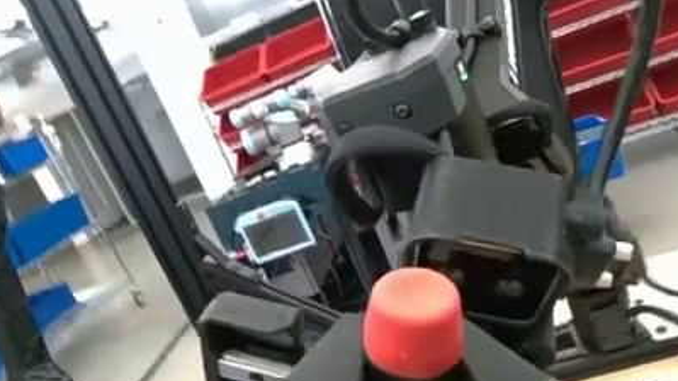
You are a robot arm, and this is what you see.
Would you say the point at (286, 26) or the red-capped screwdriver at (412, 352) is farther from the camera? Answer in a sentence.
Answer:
That's the point at (286, 26).
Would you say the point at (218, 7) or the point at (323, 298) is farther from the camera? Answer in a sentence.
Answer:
That's the point at (218, 7).
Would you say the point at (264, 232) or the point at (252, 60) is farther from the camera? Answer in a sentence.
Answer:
That's the point at (252, 60).
